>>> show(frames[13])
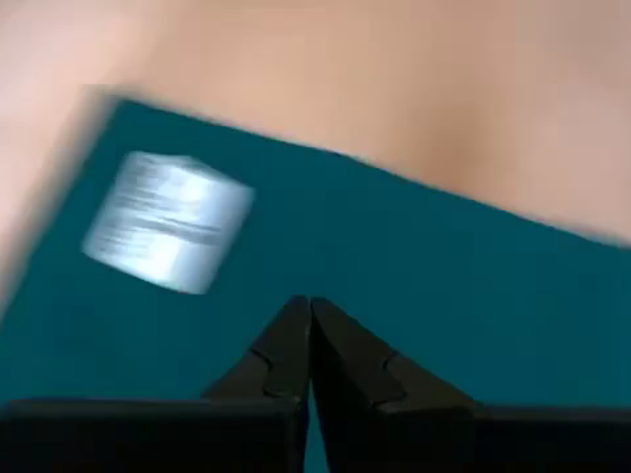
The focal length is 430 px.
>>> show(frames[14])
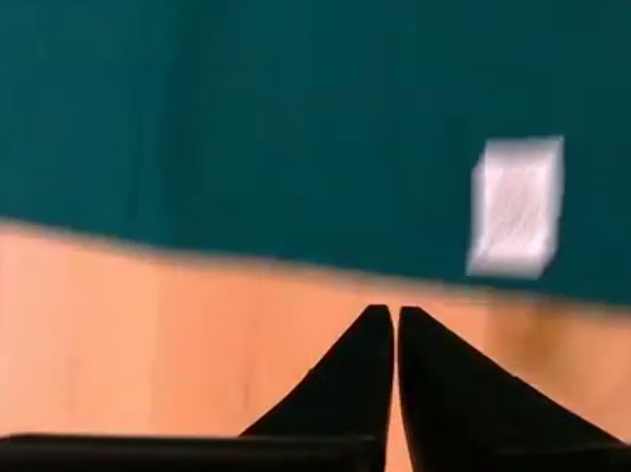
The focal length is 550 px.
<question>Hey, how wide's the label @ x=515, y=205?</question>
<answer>Around 29 millimetres, I'd say.</answer>
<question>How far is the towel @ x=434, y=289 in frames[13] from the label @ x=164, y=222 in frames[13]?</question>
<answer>Best guess: 116 millimetres.</answer>
